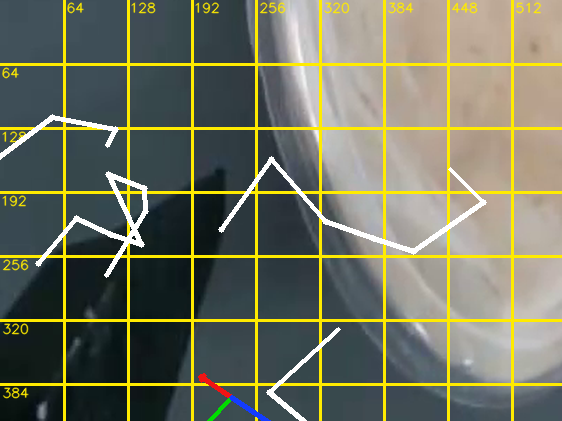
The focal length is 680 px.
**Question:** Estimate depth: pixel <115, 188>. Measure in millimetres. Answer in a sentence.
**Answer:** Pixel <115, 188> lies at roughly 170 millimeters from the camera.

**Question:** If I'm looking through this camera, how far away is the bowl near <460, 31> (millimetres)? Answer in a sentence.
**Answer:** The distance from the camera to the bowl near <460, 31> is 221 millimeters.

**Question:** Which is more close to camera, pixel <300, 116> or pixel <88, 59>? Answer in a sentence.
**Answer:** Between pixel <300, 116> and pixel <88, 59>, the lens is nearest to pixel <300, 116>.

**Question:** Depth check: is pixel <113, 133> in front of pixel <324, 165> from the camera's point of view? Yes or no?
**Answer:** No

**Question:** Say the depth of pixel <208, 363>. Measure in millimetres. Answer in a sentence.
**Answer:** The scene depth at pixel <208, 363> is 178 millimeters.

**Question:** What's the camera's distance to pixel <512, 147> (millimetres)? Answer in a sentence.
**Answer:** From where the picture was taken, pixel <512, 147> is about 198 millimeters away.

